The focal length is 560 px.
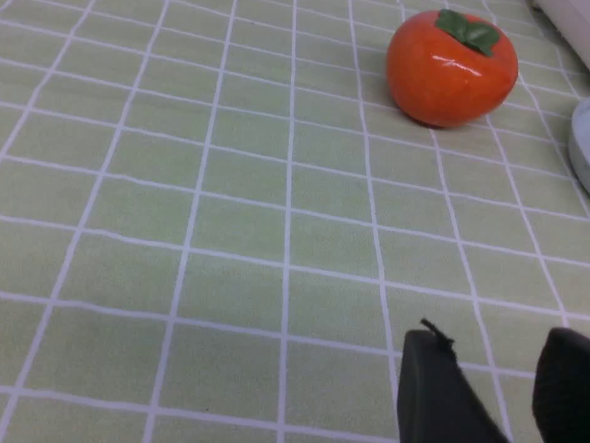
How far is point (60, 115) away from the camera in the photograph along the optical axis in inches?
12.27

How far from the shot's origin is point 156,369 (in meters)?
0.22

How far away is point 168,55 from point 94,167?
13.4 cm

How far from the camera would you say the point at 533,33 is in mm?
588

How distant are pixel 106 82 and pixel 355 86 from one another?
7.12 inches

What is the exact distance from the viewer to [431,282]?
29.2cm

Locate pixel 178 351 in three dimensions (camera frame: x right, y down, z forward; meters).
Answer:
(-0.047, 0.052, 0.224)

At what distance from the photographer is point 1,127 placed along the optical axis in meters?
0.29

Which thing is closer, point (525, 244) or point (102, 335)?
point (102, 335)

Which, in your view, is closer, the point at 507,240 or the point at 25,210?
the point at 25,210

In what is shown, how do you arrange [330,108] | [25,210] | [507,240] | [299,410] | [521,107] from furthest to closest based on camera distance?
[521,107]
[330,108]
[507,240]
[25,210]
[299,410]

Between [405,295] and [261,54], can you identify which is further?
[261,54]

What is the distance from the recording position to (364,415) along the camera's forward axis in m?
0.23

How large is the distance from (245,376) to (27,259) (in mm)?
106

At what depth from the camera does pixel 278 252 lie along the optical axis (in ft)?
0.92

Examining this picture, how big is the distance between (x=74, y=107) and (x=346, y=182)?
16.4 cm

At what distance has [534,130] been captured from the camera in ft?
1.46

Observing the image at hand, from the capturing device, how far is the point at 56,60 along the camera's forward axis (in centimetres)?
34.9

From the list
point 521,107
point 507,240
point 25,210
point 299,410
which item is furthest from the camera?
point 521,107

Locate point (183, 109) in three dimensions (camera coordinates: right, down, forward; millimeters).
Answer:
(-69, -69, 347)

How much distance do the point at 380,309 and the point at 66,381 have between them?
0.465 feet

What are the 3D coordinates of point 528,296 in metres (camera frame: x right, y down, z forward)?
(0.125, 0.040, 0.305)

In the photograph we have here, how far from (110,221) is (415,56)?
20.6cm
